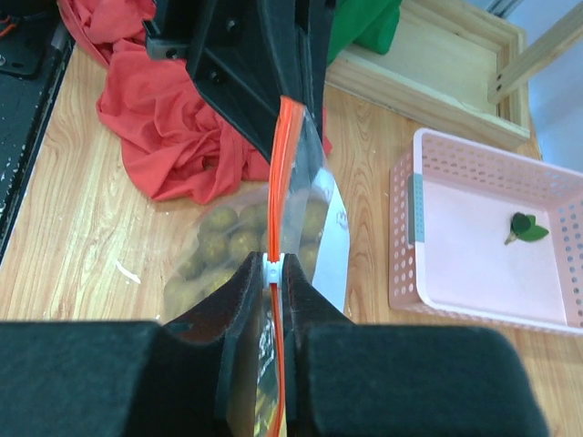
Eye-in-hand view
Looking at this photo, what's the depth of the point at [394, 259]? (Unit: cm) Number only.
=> 42.0
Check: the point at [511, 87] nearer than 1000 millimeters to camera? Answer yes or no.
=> yes
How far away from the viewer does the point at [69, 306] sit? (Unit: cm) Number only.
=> 33.2
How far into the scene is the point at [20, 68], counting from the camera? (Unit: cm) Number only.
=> 39.0
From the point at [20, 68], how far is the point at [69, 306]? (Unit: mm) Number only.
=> 272
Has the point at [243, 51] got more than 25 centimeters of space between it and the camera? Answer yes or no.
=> no
